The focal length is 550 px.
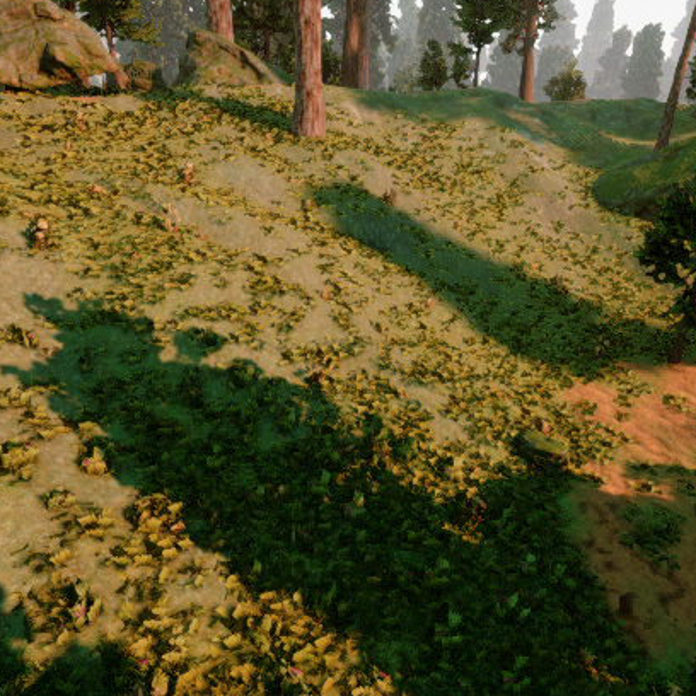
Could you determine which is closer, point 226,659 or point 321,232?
point 226,659

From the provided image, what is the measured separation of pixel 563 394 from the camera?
18.3 meters

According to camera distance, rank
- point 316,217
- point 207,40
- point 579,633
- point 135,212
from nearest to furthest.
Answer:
point 579,633, point 135,212, point 316,217, point 207,40

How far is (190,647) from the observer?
7.82 metres

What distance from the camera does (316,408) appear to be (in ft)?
46.8

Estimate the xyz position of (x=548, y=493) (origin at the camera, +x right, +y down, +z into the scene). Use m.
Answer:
(5.30, 3.86, 13.71)

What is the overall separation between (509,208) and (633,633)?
74.4 ft

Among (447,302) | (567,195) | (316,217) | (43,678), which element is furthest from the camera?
(567,195)

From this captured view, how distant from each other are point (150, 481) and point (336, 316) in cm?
844

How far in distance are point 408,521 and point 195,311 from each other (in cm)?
813

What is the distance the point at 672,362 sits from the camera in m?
20.4

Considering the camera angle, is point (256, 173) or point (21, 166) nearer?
point (21, 166)

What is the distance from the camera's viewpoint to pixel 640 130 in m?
40.3

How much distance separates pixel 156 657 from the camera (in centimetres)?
759

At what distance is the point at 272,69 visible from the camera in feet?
134

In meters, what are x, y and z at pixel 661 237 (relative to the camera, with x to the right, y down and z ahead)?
(11.16, -3.83, 19.32)

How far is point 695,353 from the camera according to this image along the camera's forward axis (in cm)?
2082

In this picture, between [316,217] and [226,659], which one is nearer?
[226,659]

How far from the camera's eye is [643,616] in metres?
10.5

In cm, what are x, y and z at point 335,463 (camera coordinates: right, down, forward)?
(-27, 277, 1272)

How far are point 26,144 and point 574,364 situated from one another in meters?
21.5

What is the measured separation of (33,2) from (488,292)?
80.0 ft

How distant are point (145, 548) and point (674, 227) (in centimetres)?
1840
